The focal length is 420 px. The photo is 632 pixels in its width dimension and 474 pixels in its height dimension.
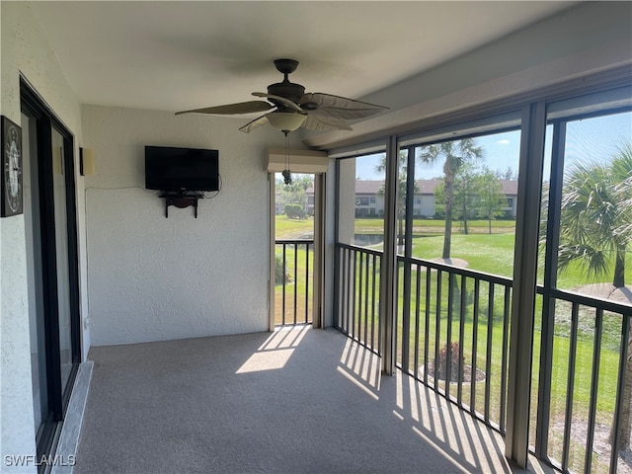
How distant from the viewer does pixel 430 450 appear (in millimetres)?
2375

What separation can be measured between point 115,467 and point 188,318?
2.07 m

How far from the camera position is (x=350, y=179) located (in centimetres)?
431

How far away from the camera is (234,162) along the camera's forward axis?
4.24 metres

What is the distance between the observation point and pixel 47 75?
217 cm

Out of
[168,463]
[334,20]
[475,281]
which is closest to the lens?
[334,20]

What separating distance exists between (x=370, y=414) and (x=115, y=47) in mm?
2654

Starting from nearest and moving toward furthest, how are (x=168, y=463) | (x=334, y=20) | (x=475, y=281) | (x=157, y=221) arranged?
(x=334, y=20) < (x=168, y=463) < (x=475, y=281) < (x=157, y=221)

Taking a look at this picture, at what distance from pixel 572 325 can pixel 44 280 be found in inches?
110

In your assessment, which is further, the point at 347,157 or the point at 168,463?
the point at 347,157

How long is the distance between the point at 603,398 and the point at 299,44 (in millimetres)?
2325

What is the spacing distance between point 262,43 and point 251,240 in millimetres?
2450

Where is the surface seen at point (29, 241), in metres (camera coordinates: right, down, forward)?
(-1.33, 0.02, 1.97)

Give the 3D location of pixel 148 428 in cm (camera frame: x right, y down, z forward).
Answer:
(-102, 116, 258)

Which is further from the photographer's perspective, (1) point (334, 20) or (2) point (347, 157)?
(2) point (347, 157)

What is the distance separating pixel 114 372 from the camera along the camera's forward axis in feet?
11.0

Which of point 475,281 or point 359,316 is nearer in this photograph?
point 475,281

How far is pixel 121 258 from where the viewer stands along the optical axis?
3.95 meters

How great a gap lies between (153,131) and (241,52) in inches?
77.9

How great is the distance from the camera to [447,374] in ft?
10.00

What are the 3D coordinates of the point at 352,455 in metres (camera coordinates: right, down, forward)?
(0.20, 1.20, 2.32)

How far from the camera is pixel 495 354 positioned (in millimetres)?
2707

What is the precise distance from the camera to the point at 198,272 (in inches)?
166
